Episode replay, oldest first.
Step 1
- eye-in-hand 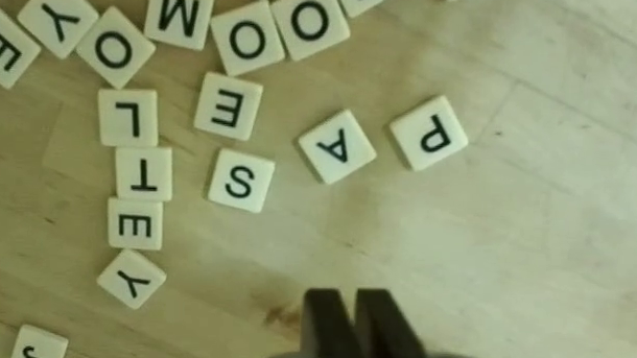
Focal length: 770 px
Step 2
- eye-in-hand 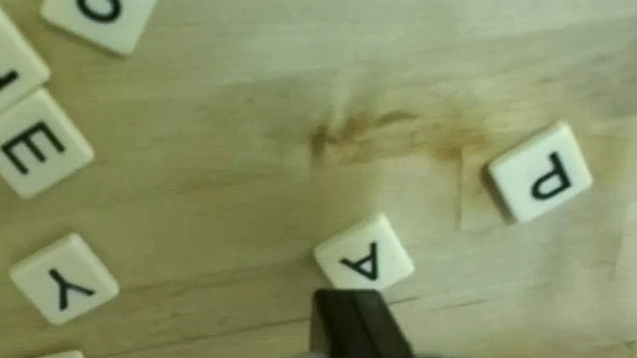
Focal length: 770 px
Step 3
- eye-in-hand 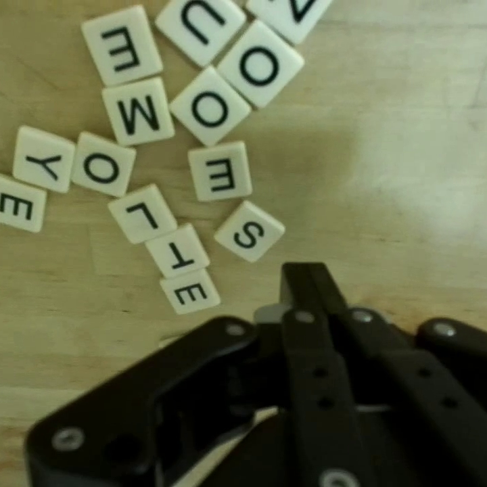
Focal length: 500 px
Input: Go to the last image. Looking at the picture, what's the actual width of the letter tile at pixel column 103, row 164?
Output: Approximately 19 millimeters.
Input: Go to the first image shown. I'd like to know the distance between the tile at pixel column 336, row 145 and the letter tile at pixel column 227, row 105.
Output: Just about 37 millimeters.
